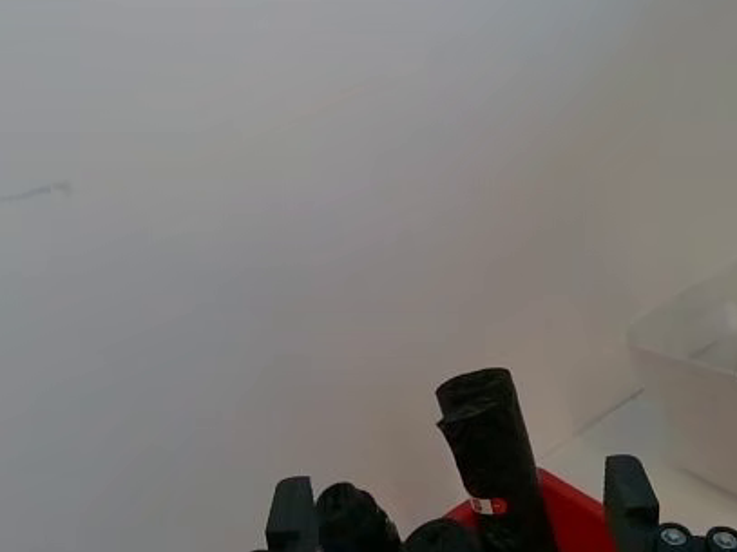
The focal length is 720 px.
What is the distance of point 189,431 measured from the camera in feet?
1.623

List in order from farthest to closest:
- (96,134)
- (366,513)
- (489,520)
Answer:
(96,134), (489,520), (366,513)

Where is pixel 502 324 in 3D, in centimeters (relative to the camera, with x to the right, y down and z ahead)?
(11.0, 4.0, 58.0)

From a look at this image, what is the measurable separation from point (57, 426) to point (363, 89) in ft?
0.981

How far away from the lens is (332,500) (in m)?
0.365

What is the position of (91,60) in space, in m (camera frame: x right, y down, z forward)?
(-0.168, -0.131, 0.445)

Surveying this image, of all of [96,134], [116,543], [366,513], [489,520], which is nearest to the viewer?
[366,513]

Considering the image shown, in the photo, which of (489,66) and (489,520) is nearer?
(489,520)

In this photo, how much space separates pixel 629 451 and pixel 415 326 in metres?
0.208

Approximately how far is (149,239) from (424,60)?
0.767ft

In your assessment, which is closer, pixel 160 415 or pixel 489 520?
pixel 489 520

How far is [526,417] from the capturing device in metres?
0.600

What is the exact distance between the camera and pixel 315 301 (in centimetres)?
51.7

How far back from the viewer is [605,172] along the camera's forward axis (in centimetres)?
59.9

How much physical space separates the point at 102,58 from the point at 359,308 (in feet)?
0.778

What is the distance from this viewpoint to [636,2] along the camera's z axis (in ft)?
1.932

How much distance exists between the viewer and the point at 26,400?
0.454 m

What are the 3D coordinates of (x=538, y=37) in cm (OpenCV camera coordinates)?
(13.7, -19.2, 55.8)

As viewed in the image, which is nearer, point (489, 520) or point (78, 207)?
point (489, 520)

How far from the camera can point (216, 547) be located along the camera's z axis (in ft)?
1.680

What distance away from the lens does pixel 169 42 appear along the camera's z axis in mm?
459

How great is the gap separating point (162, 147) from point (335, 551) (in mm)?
270

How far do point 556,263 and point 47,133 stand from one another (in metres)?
0.389
